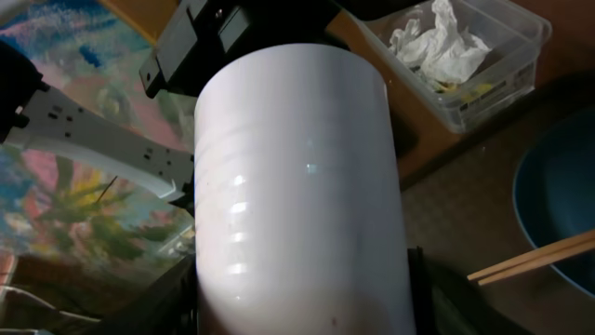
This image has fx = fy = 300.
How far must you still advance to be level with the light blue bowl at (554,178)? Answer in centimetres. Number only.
21.1
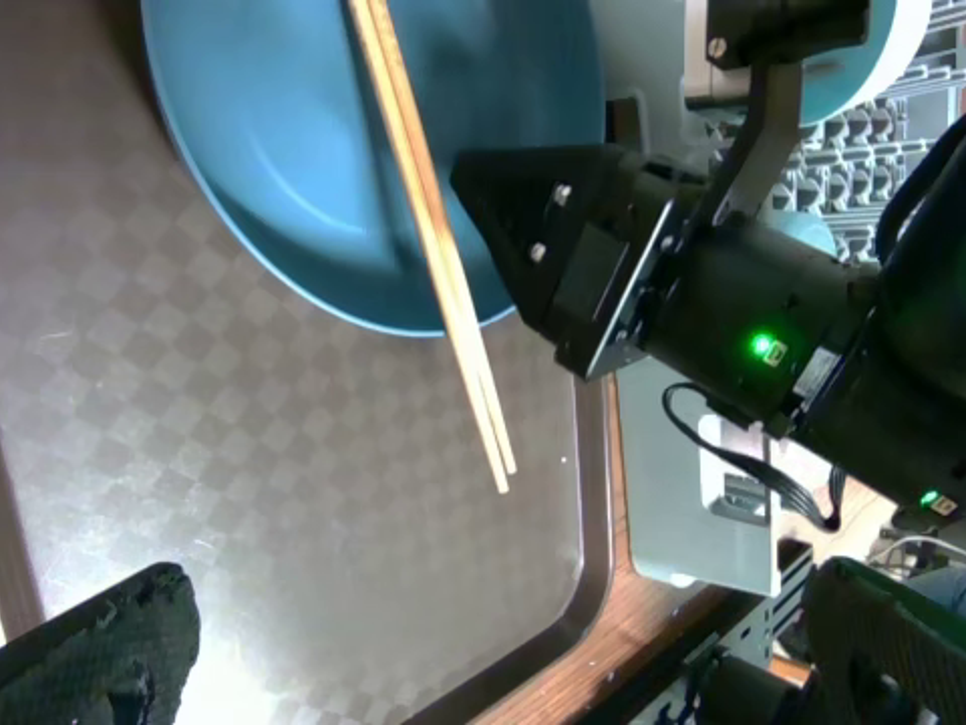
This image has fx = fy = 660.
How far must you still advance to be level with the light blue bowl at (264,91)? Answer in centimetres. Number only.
20.1
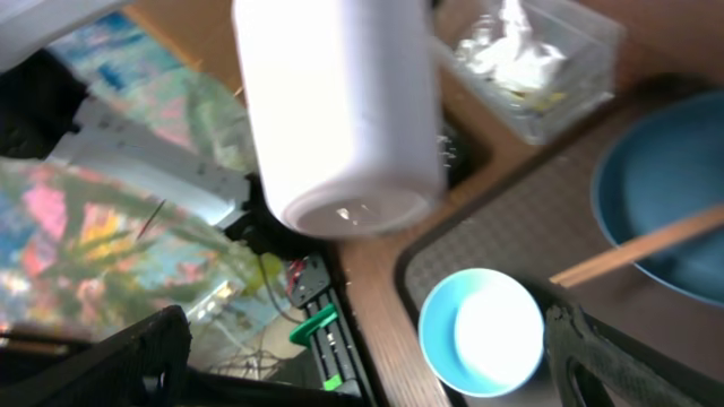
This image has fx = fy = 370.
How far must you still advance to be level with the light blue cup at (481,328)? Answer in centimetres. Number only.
23.3
